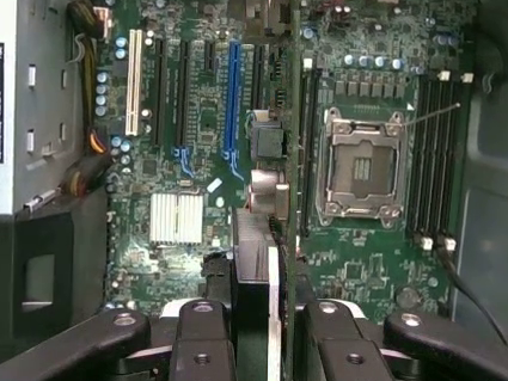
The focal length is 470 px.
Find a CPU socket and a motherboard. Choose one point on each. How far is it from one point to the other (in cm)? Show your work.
CPU socket: pixel (363, 154), depth ≈ 40.6 cm
Motherboard: pixel (188, 93), depth ≈ 39.5 cm
Difference in the image plane ≈ 15.9 cm
Depth difference = 40.6 - 39.5 = 1.1 cm
Straight-line distance = √(difference in the image plane² + depth difference²) = √(15.9² + 1.1²) = 15.9 cm
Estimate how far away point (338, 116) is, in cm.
40.4
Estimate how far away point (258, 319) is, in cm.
12.1
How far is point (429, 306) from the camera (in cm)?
42.2
